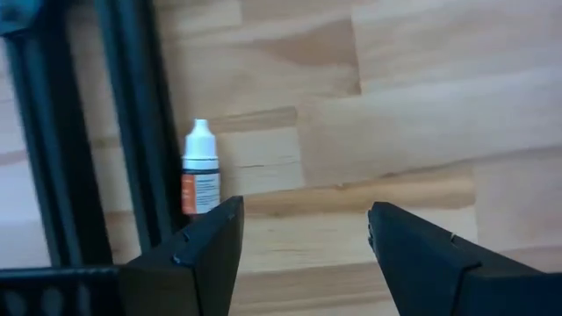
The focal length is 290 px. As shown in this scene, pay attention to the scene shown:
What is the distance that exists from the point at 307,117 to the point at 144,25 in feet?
0.35

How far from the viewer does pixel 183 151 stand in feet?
0.56

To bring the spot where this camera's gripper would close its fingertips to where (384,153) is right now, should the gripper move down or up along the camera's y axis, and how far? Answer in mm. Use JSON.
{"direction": "up", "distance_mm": 23}

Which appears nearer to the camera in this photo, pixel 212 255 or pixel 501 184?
pixel 212 255

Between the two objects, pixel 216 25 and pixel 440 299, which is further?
pixel 216 25

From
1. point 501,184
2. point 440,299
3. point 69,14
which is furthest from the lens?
point 69,14

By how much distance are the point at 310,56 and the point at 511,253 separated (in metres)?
0.16

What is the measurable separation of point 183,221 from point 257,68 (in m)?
0.10

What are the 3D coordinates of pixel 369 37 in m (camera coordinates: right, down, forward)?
(0.049, -0.070, 0.161)

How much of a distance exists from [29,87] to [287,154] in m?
0.16

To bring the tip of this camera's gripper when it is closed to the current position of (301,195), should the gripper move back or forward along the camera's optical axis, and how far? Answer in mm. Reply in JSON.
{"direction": "forward", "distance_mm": 55}

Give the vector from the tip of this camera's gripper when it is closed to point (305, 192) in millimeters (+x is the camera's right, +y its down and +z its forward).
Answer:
(3, -1, 55)

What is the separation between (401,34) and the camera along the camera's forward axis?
0.16m

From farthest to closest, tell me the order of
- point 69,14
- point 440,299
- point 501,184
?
1. point 69,14
2. point 501,184
3. point 440,299

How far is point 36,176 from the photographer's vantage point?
0.17 meters

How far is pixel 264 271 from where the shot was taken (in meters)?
0.17

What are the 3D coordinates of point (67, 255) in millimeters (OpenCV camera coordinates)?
(-126, 56, 164)

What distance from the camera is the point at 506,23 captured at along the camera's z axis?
0.15 metres

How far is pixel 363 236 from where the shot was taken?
0.531 ft

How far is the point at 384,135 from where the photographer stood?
161 mm

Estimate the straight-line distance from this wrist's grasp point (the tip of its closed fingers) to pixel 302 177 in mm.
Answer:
56

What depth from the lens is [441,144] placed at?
15.8cm

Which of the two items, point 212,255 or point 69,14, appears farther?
point 69,14

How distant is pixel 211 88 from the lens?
16.9 cm

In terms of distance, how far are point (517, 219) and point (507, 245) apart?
0.01 metres

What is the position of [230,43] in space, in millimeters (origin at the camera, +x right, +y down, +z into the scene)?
(-31, -69, 168)

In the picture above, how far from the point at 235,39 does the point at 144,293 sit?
0.16 meters
